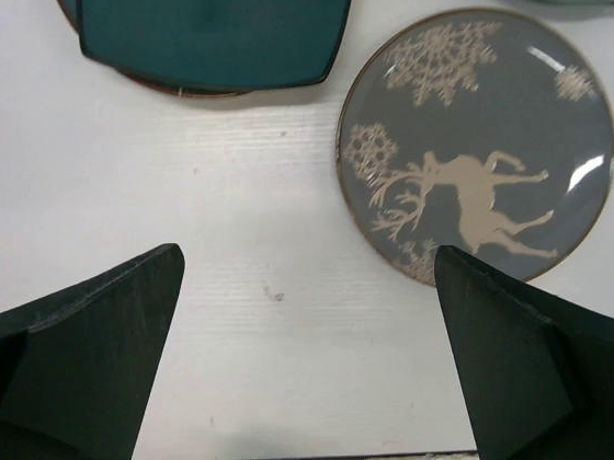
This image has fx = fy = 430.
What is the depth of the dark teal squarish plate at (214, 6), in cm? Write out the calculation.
True size ≈ 17.7 cm
Opposite edges: (79, 12), (347, 12)
Size in pixels = 347 - 79 = 268 px
Depth = focal length · true size / size in pixels = 430 · 17.7 / 268 = 28.4 cm
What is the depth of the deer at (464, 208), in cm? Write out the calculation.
True size ≈ 6.5 cm
Opposite edges: (462, 239), (468, 156)
Size in pixels = √((468 - 462)² + (239 - 156)²) = 83 px
Depth = focal length · true size / size in pixels = 430 · 6.5 / 83 = 33.7 cm
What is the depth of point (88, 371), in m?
0.091
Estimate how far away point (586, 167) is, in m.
0.328
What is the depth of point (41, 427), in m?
0.077
